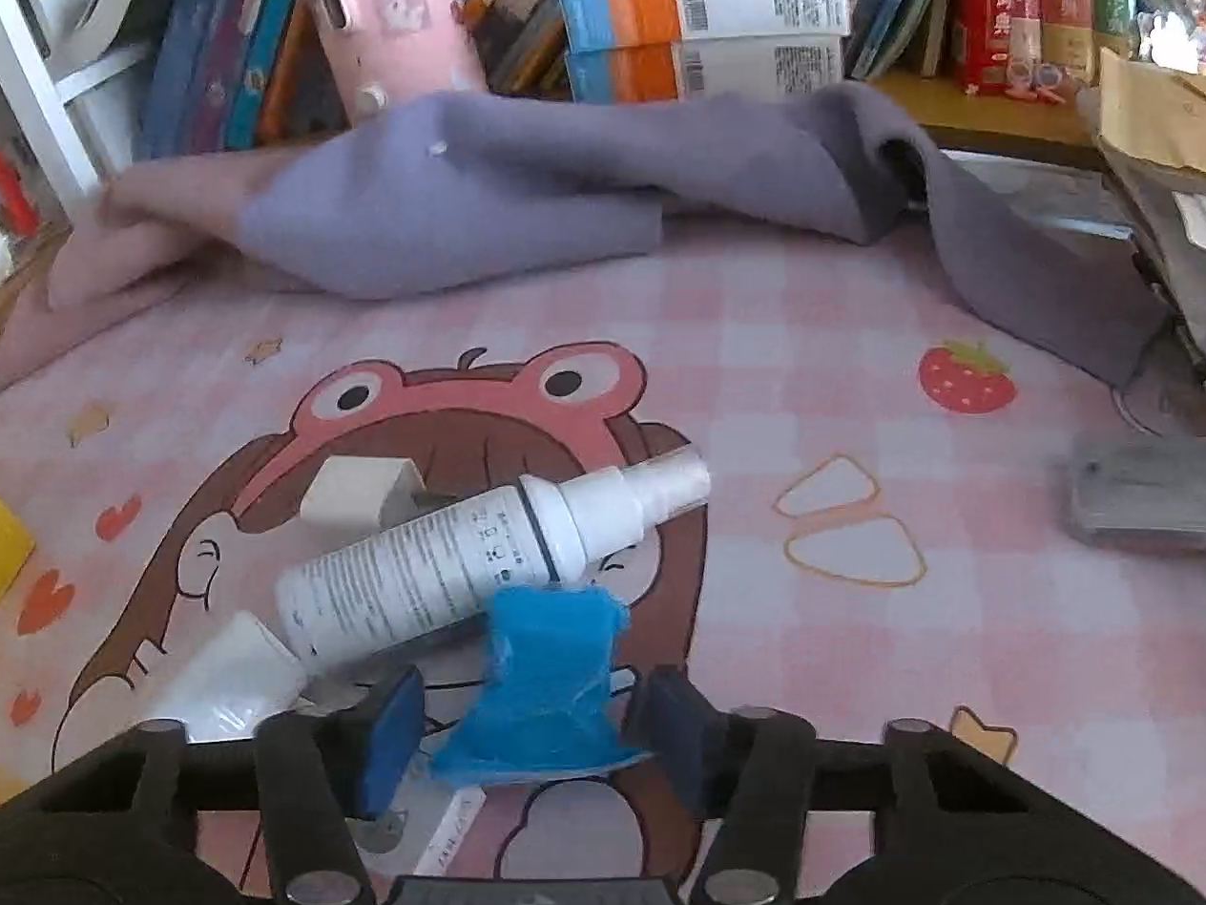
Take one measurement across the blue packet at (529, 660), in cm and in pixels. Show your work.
Actual size ≈ 4.0 cm
Edge pixels: (523, 586), (539, 780)
Size in the image = √((539 − 523)² + (780 − 586)²) = 195 px
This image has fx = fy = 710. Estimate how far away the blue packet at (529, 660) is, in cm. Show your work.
Distance from the camera = focal length × actual size / size in the image = 710 × 4.0 / 195 = 14.6 cm
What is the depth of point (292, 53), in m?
0.401
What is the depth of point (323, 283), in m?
0.314
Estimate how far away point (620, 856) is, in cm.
14.2
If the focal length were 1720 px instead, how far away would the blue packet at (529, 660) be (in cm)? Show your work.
Distance from the camera = focal length × actual size / size in the image = 1720 × 4.0 / 195 = 35.3 cm
